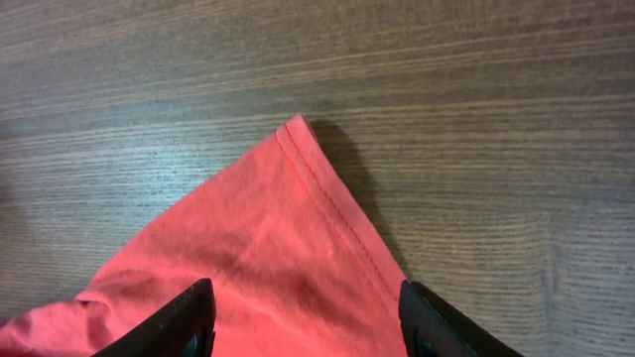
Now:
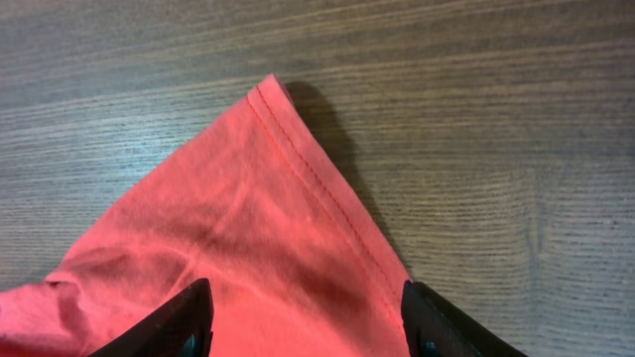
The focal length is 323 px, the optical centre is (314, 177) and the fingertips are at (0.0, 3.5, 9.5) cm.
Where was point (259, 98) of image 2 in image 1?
[287, 136]
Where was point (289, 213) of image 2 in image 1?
[311, 246]
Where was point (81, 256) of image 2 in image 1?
[111, 277]
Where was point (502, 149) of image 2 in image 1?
[517, 192]
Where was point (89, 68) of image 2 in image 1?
[127, 100]
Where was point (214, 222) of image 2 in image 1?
[240, 251]
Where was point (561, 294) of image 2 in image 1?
[577, 336]
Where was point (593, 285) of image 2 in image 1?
[610, 329]
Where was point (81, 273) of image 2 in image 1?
[112, 294]
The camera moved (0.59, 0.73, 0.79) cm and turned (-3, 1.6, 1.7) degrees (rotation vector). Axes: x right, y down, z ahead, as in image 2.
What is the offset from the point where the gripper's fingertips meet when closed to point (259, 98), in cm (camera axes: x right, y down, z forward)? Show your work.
In image 1: (287, 136)
Lens distortion: small
Corrected for the turn = (287, 136) rotated by (3, -1.6, -1.7) degrees = (276, 120)
Disparity in y = 120 - 98 = 22 px
Pixels from centre = 120 - 177 = -57 px
Depth = (focal length * move down - pixels from centre * move ahead) / disparity = (323 * 0.73 - (-57) * 0.79) / 22 = (235.79 - (-45.03)) / 22 = 280.82 / 22 = 12.8 cm
Right of the camera = (x - centre x) * depth / focal length = (259 - 314) * 12.8 / 323 = -2.2 cm
Down from the camera = (y - centre y) * depth / focal length = (98 - 177) * 12.8 / 323 = -3.1 cm
Offset = (right, down, depth) - fingertips = (-2.2, -3.1, 12.8) - (0.0, 3.5, 9.5) = (-2.2, -6.6, 3.3) cm
Would the fingertips close on that exact spot? no
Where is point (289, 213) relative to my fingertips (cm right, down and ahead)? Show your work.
In image 1: (311, 246)
Lens distortion: small
Corrected for the turn = (311, 246) rotated by (3, -1.6, -1.7) degrees = (304, 229)
Disparity in y = 229 - 213 = 16 px
Pixels from centre = 229 - 177 = 52 px
Depth = (focal length * move down - pixels from centre * move ahead) / disparity = (323 * 0.73 - 52 * 0.79) / 16 = (235.79 - 41.08) / 16 = 194.71 / 16 = 12.2 cm
Right of the camera = (x - centre x) * depth / focal length = (289 - 314) * 12.2 / 323 = -0.9 cm
Down from the camera = (y - centre y) * depth / focal length = (213 - 177) * 12.2 / 323 = 1.4 cm
Offset = (right, down, depth) - fingertips = (-0.9, 1.4, 12.2) - (0.0, 3.5, 9.5) = (-0.9, -2.1, 2.7) cm
Would the fingertips close on that exact spot? no
